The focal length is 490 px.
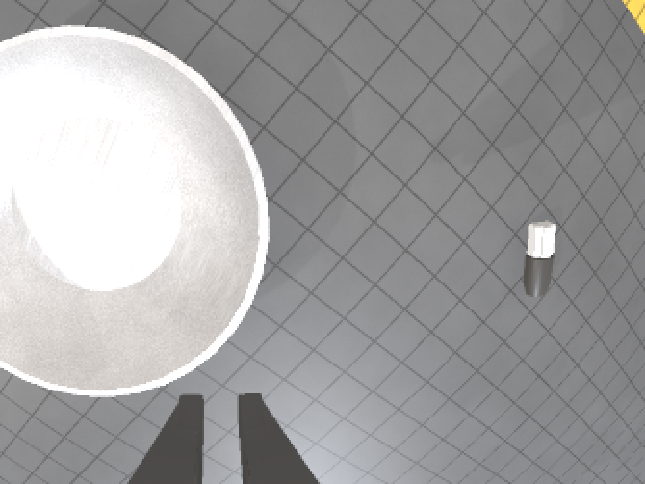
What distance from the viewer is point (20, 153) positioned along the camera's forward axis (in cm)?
16.5

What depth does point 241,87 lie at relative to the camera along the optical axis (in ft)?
0.593

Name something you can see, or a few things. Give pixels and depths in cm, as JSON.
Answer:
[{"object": "plug", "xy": [540, 259], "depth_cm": 21.8}, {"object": "bowl", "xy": [87, 211], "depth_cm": 17.9}]

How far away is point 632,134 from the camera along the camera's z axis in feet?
0.735

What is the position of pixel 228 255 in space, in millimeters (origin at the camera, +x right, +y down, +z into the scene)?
(-35, 5, 178)

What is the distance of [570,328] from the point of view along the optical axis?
0.251 m

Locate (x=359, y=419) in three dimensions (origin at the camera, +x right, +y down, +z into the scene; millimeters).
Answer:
(21, 90, 240)

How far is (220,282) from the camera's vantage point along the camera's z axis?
17.9cm

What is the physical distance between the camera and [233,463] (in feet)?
0.773

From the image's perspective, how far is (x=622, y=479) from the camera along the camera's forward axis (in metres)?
0.321

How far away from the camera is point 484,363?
24.5cm
